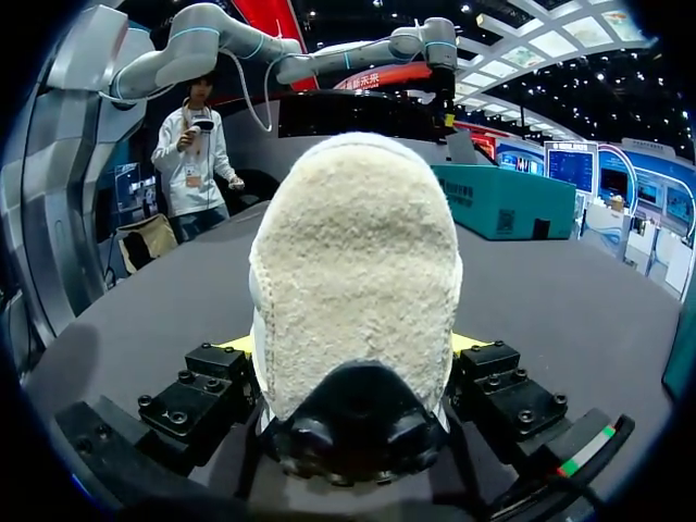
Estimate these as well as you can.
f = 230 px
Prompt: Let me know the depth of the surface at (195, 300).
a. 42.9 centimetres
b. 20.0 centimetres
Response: b

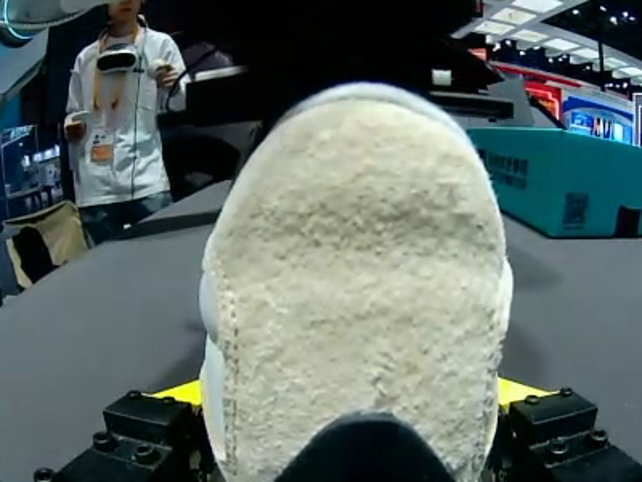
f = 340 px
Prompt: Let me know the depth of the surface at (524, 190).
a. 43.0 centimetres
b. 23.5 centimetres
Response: a

